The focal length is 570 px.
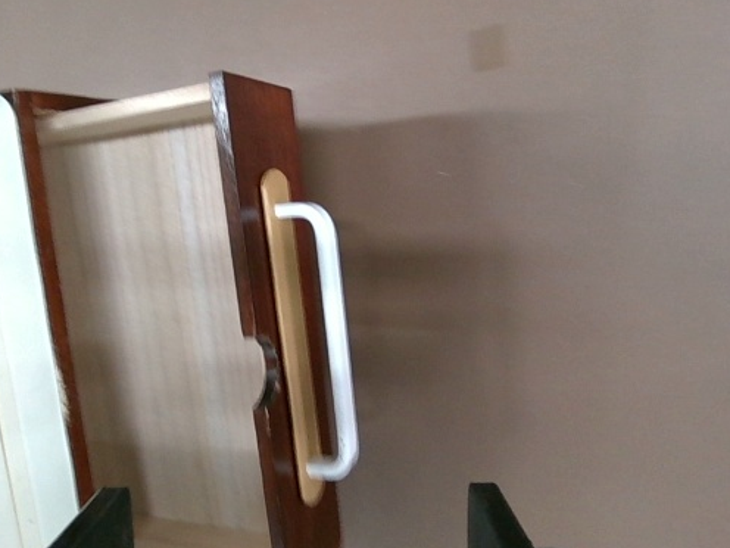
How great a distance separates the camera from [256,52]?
47.1cm

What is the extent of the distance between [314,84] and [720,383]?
1.191 ft

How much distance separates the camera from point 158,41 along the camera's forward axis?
50.7 cm

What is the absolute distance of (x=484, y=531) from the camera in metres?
0.130

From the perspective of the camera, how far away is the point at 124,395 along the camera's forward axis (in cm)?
40.5

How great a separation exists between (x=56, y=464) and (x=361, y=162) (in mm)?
302

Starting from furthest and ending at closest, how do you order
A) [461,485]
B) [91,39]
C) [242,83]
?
[91,39] > [461,485] > [242,83]

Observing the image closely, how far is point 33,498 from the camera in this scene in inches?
13.01

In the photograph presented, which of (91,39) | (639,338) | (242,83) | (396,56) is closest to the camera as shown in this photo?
(242,83)

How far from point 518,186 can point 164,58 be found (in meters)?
0.332

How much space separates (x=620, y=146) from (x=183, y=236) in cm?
29.6

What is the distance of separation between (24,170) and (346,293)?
25.2 centimetres

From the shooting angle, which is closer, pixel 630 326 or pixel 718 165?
pixel 718 165

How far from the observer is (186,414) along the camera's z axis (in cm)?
41.9

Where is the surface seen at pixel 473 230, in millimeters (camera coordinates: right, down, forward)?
(79, -32, 427)

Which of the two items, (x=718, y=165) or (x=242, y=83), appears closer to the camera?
(x=242, y=83)

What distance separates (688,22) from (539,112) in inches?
3.78

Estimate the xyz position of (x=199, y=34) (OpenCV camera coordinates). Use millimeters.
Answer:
(-144, -207, 489)

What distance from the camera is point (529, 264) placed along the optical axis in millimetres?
417

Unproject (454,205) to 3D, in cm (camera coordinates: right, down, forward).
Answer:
(6.6, -5.1, 43.0)

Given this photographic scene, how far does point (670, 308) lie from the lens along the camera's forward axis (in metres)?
0.387

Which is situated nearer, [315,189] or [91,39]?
[315,189]

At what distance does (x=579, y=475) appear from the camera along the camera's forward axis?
431 mm
